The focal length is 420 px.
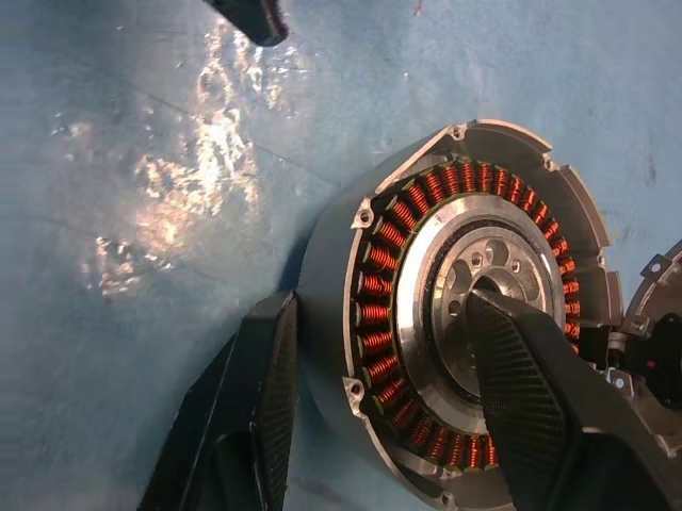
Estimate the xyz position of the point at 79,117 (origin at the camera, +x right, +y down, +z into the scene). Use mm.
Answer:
(-56, -31, 91)

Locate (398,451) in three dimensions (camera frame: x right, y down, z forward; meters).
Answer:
(0.014, 0.045, 0.096)

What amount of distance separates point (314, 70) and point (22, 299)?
9.3 centimetres

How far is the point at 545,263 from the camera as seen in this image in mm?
119

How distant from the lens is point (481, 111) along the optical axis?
0.15 m

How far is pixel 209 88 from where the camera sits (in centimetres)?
10.6

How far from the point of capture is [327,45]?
0.12m

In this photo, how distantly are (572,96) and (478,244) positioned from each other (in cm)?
12.9

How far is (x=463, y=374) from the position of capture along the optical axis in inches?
4.03

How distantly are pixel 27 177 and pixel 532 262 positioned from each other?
0.12 metres

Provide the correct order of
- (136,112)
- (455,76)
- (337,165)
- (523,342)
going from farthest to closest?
(455,76) → (337,165) → (136,112) → (523,342)

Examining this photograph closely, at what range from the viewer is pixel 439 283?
102 mm

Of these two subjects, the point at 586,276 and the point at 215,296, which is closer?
the point at 215,296

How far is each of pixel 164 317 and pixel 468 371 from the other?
0.07m

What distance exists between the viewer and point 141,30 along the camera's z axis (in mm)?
98

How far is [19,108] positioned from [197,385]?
0.07 meters

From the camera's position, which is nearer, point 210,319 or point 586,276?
point 210,319

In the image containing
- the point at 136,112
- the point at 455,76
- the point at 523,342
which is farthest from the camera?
the point at 455,76

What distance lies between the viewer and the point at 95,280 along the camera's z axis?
0.296 feet

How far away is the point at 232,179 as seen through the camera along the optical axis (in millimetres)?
107

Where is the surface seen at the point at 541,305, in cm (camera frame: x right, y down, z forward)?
(5.7, 1.4, 11.7)
